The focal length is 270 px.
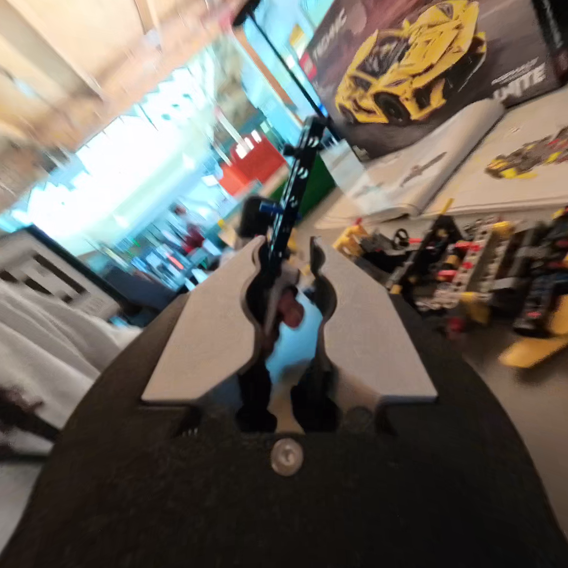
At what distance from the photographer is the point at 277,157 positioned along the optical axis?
1.519 metres

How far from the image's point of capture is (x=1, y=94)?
10.509 ft

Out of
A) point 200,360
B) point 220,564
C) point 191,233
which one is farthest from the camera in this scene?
point 191,233

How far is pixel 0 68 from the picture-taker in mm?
2931

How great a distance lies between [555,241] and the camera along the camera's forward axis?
0.479 feet

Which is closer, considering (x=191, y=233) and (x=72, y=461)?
(x=72, y=461)

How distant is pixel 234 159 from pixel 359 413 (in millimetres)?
1563

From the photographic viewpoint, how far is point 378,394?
0.212ft

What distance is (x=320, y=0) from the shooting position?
4394 millimetres

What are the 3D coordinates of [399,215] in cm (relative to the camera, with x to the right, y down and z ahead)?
(14.8, -8.9, 34.1)

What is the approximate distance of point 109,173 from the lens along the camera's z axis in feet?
15.513

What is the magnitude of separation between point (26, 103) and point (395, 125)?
512.3 cm

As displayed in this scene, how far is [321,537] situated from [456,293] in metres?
0.165

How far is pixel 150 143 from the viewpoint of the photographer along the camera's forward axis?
4.853 meters

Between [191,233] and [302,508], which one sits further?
[191,233]

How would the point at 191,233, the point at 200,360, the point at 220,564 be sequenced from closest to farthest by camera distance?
the point at 220,564 < the point at 200,360 < the point at 191,233

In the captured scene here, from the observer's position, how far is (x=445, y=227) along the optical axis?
0.215m

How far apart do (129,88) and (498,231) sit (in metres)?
5.767

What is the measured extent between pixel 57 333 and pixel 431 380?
1.407 feet

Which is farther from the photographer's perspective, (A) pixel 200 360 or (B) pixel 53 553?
(A) pixel 200 360

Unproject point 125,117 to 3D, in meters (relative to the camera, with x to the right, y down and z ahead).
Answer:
(-2.683, -2.851, 4.597)

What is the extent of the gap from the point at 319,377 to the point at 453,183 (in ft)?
0.852

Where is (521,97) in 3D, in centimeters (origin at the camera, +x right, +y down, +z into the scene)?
(29.5, -23.2, 31.6)
